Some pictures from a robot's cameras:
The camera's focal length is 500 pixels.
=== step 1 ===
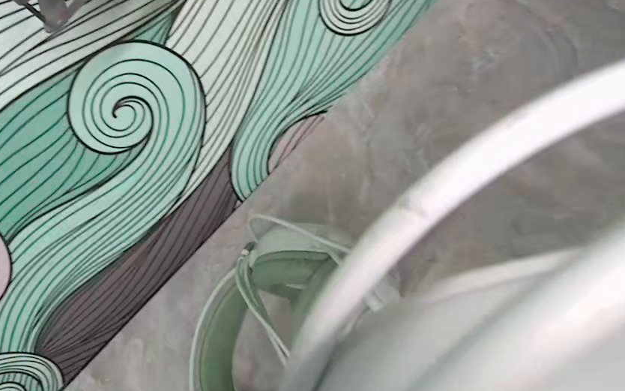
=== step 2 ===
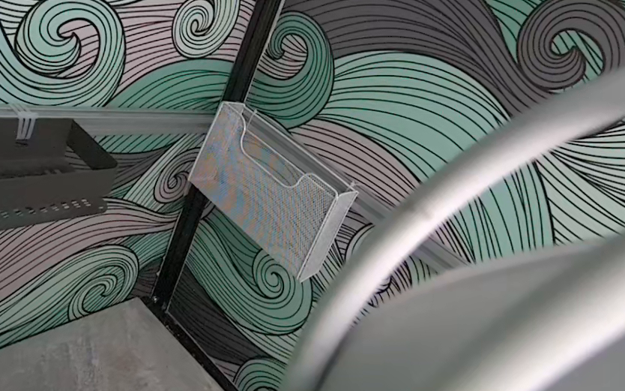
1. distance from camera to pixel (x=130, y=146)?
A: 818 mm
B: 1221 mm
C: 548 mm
A: 818 mm
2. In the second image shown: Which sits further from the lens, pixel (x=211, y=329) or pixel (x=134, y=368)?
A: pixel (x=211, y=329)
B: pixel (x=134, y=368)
A: pixel (x=211, y=329)
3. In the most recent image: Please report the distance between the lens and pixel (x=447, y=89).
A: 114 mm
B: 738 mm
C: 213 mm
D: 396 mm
B: 738 mm
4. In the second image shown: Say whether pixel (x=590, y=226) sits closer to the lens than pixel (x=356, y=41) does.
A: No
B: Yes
B: Yes
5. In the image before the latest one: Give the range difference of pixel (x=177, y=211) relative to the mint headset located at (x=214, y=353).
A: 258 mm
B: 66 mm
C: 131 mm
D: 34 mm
C: 131 mm
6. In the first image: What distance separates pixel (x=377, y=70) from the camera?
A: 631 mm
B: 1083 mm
A: 631 mm
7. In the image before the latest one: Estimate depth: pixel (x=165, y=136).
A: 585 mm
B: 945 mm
A: 585 mm
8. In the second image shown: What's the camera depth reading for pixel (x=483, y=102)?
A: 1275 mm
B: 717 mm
B: 717 mm
